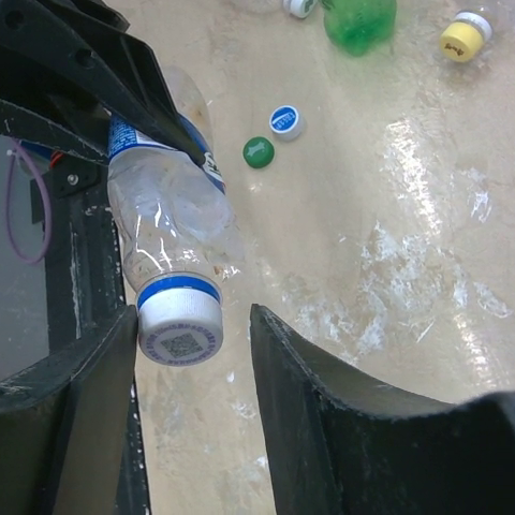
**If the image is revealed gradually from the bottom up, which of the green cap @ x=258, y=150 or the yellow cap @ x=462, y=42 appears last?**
The yellow cap.

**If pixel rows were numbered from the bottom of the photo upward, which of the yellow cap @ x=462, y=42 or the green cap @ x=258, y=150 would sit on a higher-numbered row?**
The yellow cap.

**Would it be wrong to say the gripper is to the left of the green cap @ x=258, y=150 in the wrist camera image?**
No.

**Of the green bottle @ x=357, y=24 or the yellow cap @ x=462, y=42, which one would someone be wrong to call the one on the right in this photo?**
The green bottle.

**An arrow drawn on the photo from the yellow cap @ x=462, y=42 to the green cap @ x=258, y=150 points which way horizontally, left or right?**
Left.

